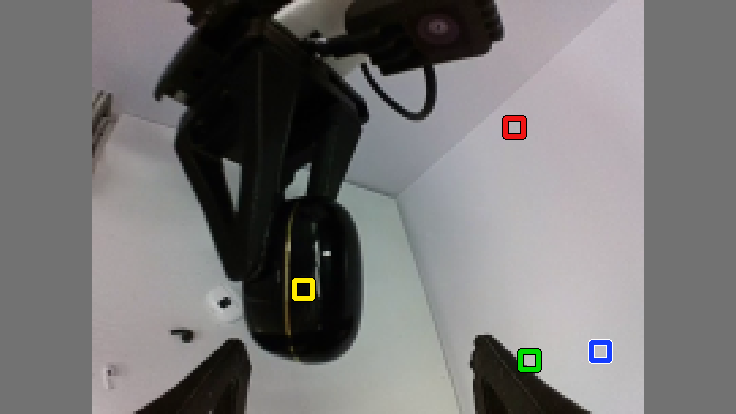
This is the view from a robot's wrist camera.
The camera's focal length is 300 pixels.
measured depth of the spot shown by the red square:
604 mm
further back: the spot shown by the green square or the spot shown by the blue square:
the spot shown by the green square
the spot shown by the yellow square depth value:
81 mm
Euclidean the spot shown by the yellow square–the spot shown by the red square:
671 mm
